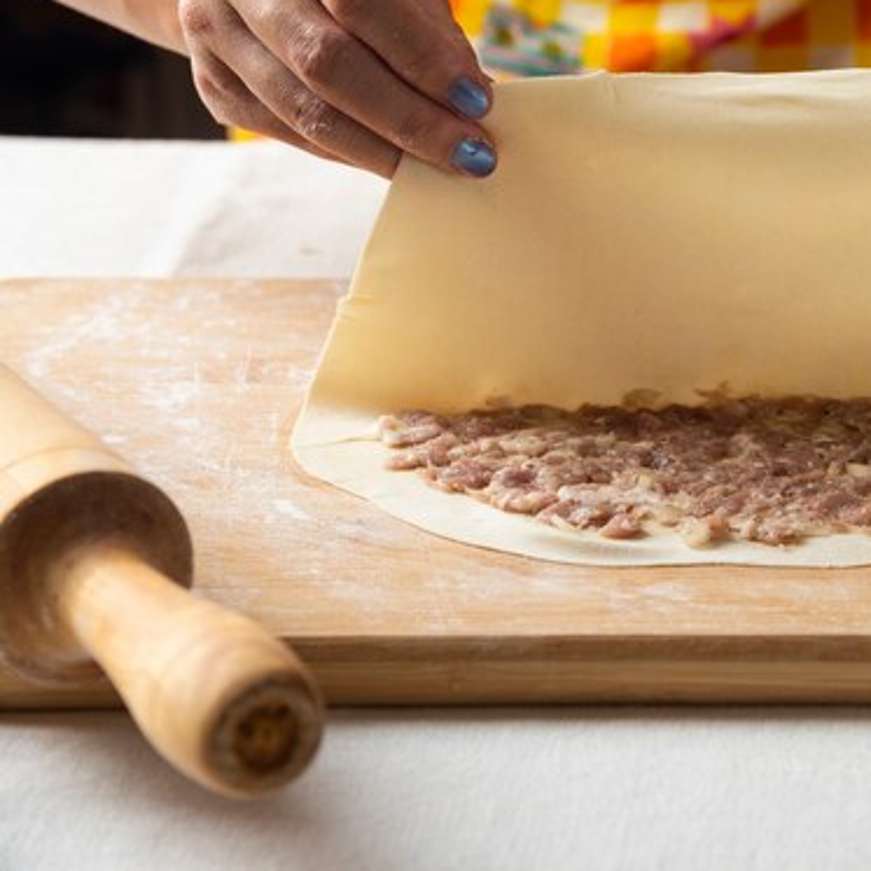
More than 2 inches wide: is that true of the rolling pin handle at (190, 669)? (Y/N)
Answer:
N
distance camera the thin pastry dough at (755, 288)
In inches, please. A rough figure will do.
Answer:
31 inches
